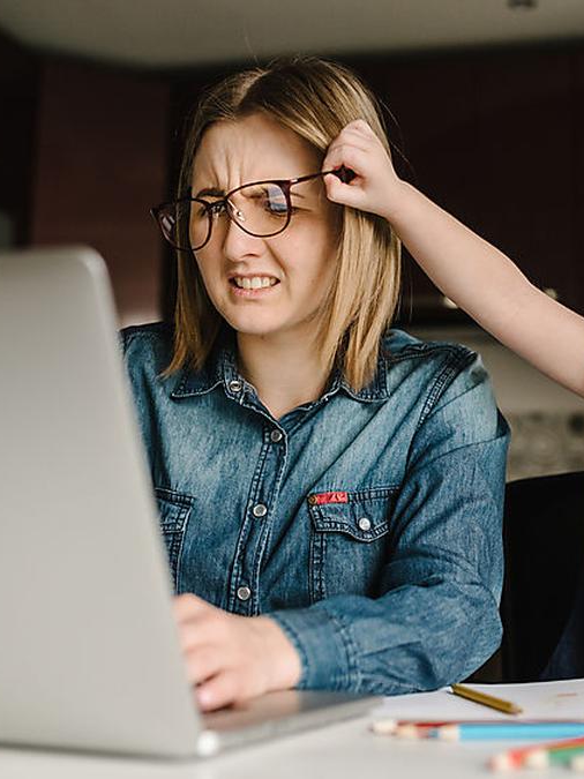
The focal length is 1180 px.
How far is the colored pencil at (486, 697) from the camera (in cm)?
71.9
